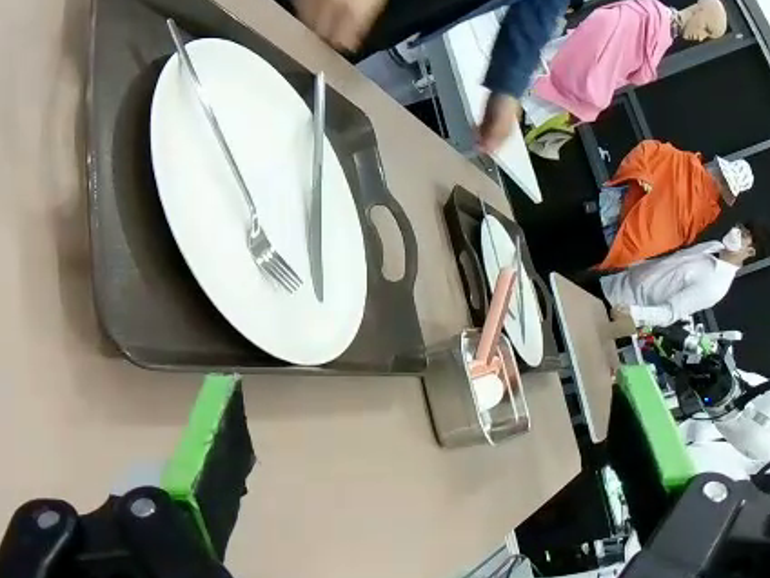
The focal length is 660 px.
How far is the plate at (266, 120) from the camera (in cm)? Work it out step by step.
Real size ≈ 24.8 cm
Edge pixels: (189, 42), (326, 361)
Apparent size = sqrt((326 - 189)^2 + (361 - 42)^2) = 347 px
Distance = focal length * real size / apparent size = 660 * 24.8 / 347 = 47.2 cm
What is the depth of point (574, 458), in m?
1.147
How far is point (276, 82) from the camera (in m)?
0.543
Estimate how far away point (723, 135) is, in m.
4.328
